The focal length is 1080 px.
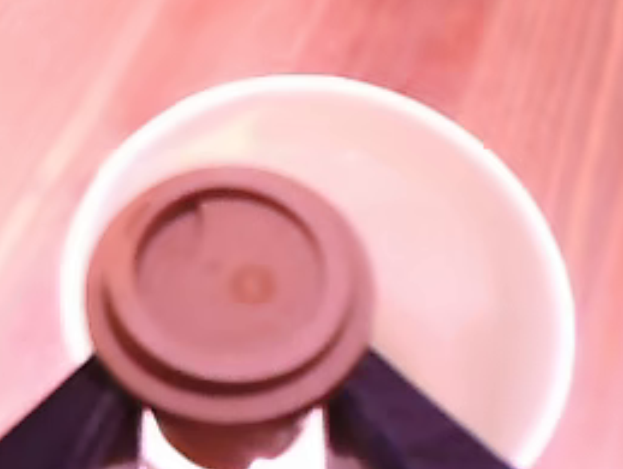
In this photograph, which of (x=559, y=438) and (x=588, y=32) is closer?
(x=559, y=438)

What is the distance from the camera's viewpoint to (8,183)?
264mm

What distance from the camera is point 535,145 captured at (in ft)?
0.956

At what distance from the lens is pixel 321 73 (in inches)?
11.55

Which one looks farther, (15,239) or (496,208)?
(15,239)

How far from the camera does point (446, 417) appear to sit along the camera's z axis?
0.105 metres

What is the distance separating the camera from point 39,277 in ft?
0.834

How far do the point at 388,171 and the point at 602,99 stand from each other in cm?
11.7

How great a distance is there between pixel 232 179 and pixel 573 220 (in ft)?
0.611

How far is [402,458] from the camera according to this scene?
0.096m

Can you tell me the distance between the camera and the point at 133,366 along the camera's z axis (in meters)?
0.104

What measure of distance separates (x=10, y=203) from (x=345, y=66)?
0.098m

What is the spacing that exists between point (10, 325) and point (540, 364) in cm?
12.3

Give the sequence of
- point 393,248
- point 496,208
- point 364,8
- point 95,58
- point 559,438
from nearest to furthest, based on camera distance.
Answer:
point 496,208 → point 393,248 → point 559,438 → point 95,58 → point 364,8

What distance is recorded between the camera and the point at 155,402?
0.334 feet

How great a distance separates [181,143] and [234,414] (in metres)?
0.096

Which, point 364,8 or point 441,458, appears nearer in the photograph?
point 441,458

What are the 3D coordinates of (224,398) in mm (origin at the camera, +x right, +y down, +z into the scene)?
(-8, 15, 102)

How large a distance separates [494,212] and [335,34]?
120mm

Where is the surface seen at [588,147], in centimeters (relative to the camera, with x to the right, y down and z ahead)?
(7.2, -2.3, 29.3)

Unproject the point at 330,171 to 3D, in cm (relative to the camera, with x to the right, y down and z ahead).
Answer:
(0.4, -1.2, 21.1)

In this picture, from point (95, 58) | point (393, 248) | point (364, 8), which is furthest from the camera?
point (364, 8)

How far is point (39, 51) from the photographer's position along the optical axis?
0.284 meters
